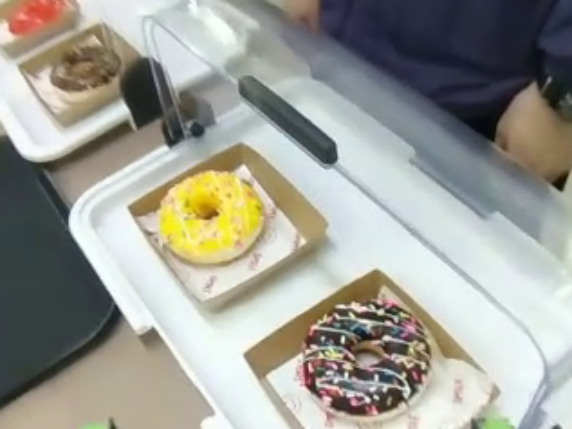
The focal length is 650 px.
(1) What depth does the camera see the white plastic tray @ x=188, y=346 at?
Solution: Along the camera's viewing axis, the white plastic tray @ x=188, y=346 is 50.9 centimetres out.
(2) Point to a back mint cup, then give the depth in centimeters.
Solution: I can't tell, because I don't see any back mint cup.
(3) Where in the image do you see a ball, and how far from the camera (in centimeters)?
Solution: I can't tell, because I don't see any ball.
